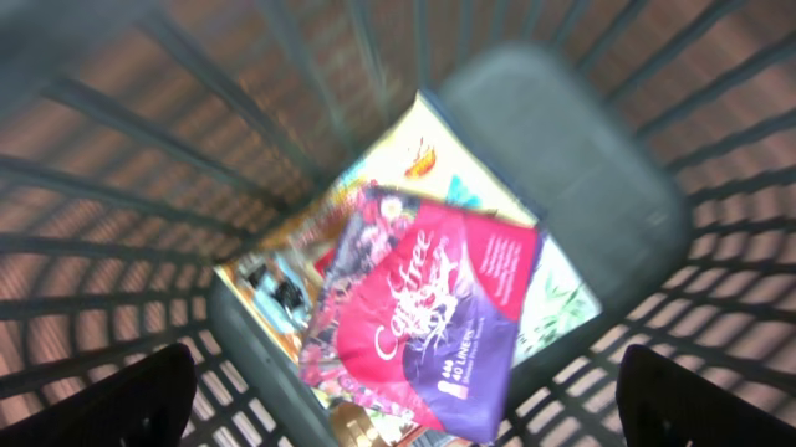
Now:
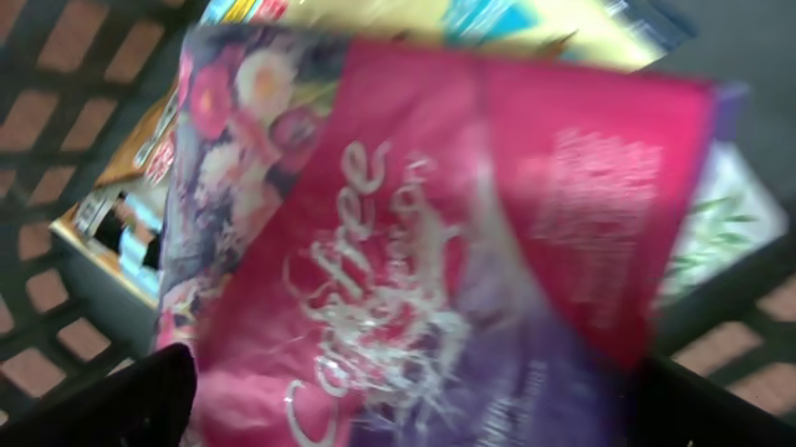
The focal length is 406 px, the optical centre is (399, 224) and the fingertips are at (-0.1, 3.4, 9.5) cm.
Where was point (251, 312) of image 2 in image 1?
[370, 293]
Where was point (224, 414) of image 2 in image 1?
[348, 340]
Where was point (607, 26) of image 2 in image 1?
[514, 209]
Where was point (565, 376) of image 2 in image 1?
[487, 323]
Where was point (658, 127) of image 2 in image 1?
[517, 238]
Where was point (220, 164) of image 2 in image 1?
[370, 233]
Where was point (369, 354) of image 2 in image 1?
[416, 313]
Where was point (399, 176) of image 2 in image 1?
[436, 244]
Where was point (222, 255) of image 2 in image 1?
[364, 267]
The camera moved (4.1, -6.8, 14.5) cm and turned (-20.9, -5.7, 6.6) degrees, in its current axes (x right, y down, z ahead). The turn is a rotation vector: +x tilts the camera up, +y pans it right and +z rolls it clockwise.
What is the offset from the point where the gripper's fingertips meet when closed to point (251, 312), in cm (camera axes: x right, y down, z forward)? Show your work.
Same point in image 1: (370, 293)
Lens distortion: small
Corrected for the turn = (370, 293) rotated by (20.9, 5.7, -6.6) degrees = (410, 144)
Shift in y = 144 - 312 = -168 px
Pixels from centre = 144 - 224 = -80 px
Depth = (focal length * move down - pixels from centre * move ahead) / shift = (406 * (-6.8) - (-80) * 14.5) / (-168) = (-2760.8 - (-1160)) / (-168) = -1600.8 / (-168) = 9.5 cm
Right of the camera = (x - centre x) * depth / focal length = (251 - 399) * 9.5 / 406 = -3.5 cm
Down from the camera = (y - centre y) * depth / focal length = (312 - 224) * 9.5 / 406 = 2.1 cm
From the fingertips = (right, down, depth) - fingertips = (-3.5, 2.1, 9.5) - (-0.1, 3.4, 9.5) = (-3.4, -1.3, 0.0) cm
Between the fingers? maybe
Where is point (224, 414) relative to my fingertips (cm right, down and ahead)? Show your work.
Same point in image 1: (348, 340)
Lens distortion: small
Corrected for the turn = (348, 340) rotated by (20.9, 5.7, -6.6) degrees = (395, 191)
Shift in y = 191 - 414 = -223 px
Pixels from centre = 191 - 224 = -33 px
Depth = (focal length * move down - pixels from centre * move ahead) / shift = (406 * (-6.8) - (-33) * 14.5) / (-223) = (-2760.8 - (-478.5)) / (-223) = -2282.3 / (-223) = 10.2 cm
Right of the camera = (x - centre x) * depth / focal length = (224 - 399) * 10.2 / 406 = -4.4 cm
Down from the camera = (y - centre y) * depth / focal length = (414 - 224) * 10.2 / 406 = 4.8 cm
From the fingertips = (right, down, depth) - fingertips = (-4.4, 4.8, 10.2) - (-0.1, 3.4, 9.5) = (-4.3, 1.4, 0.7) cm
Between the fingers? maybe
